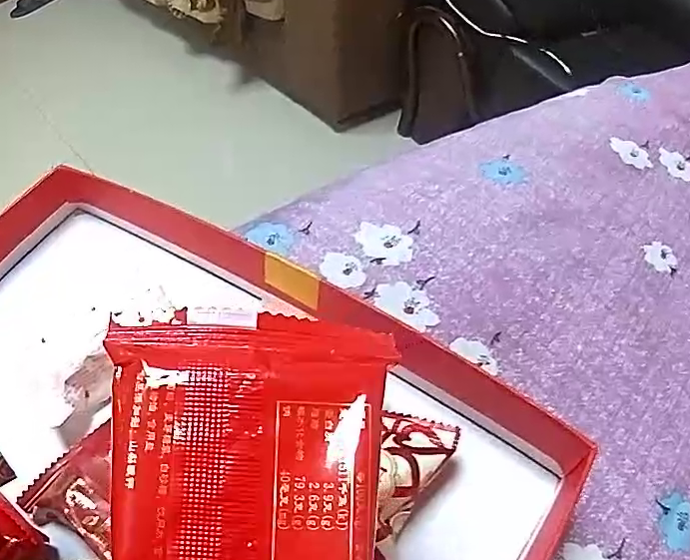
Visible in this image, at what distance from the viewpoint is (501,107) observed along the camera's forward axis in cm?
120.1

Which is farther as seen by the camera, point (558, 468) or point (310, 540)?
point (558, 468)

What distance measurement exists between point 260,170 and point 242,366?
1353 millimetres

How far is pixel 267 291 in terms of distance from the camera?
0.239 metres

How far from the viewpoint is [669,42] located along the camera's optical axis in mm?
1202

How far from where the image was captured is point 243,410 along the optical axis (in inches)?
4.45

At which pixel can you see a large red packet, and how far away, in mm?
[237, 539], 102 mm

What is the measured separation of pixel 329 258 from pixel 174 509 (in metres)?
0.171

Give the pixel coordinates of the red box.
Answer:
[536,529]

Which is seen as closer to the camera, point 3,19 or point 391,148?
point 391,148

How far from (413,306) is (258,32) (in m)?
1.456

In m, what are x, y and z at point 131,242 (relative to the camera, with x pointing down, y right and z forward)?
(-0.019, -0.094, 0.265)

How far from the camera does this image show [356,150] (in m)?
1.482

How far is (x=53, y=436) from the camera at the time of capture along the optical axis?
0.204 meters

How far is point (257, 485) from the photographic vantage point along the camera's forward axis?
107 millimetres

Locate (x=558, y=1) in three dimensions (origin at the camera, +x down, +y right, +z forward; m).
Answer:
(-0.581, 0.447, 1.113)

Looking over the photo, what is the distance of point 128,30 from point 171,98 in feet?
1.732

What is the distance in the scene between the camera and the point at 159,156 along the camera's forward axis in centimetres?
146.9

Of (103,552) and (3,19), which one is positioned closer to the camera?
(103,552)
